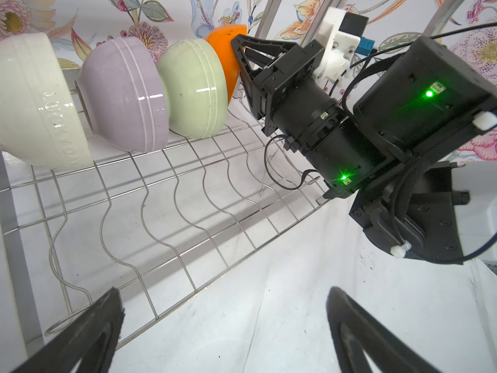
### Horizontal alignment with the dish rack at pixel (155, 193) requires moving which way, left or right? Reply in plain English.
To line up with the dish rack at pixel (155, 193), the gripper must shift left.

### Along the tool's up/down axis, how far is the orange bowl at pixel (222, 48) from the gripper's pointing line? Reply in plain English.
In the tool frame, the up-or-down offset from the tool line to the orange bowl at pixel (222, 48) is 109mm up.

### Determine the axial distance between the fingertips and the orange bowl at pixel (222, 48). Reply in plain English.
Looking down the gripper's axis, the fingertips are behind the orange bowl at pixel (222, 48) by 241mm.

### Please tell me the depth of the dish rack at pixel (155, 193) as seen from the camera. Reply in plain English.
The camera is separated from the dish rack at pixel (155, 193) by 275mm.

